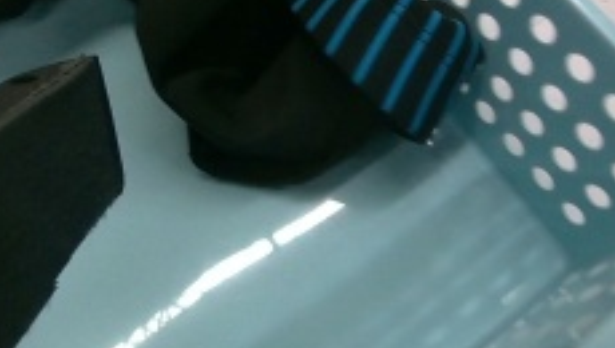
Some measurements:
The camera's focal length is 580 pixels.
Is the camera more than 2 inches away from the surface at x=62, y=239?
Yes.
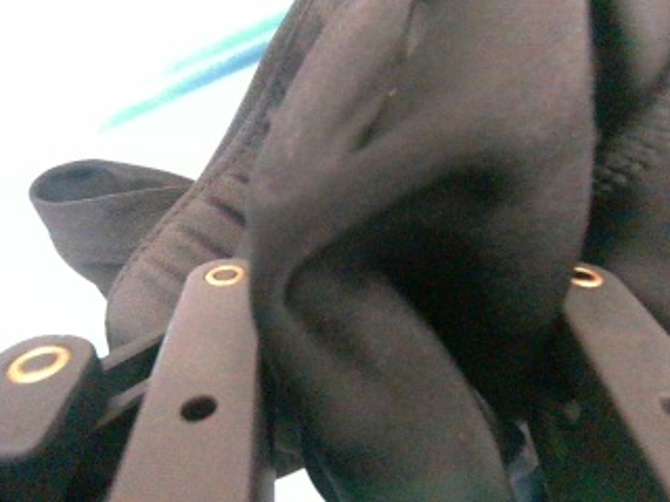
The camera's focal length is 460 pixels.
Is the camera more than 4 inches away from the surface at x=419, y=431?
No.
